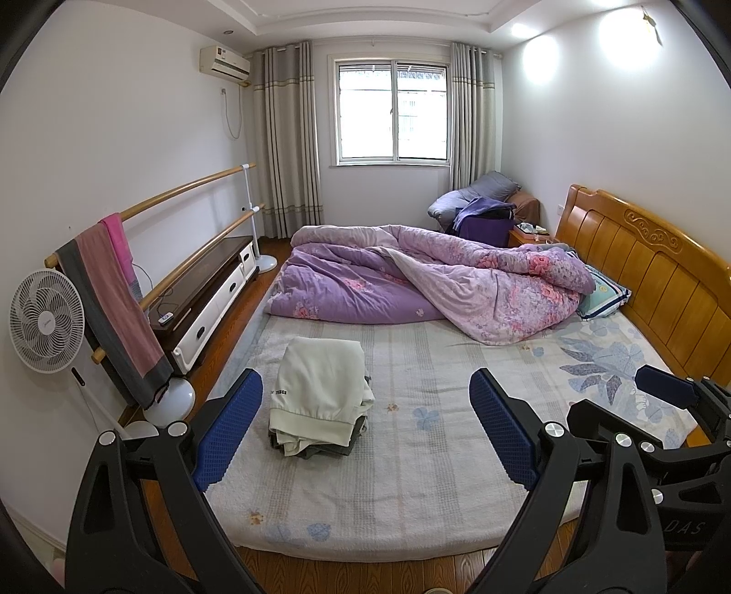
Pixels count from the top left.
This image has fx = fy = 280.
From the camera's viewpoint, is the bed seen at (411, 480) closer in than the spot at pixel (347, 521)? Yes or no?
no
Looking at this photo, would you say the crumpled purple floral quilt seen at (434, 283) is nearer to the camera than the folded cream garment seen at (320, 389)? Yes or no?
no
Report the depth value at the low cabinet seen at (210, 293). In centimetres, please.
186
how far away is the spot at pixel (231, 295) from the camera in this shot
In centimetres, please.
217
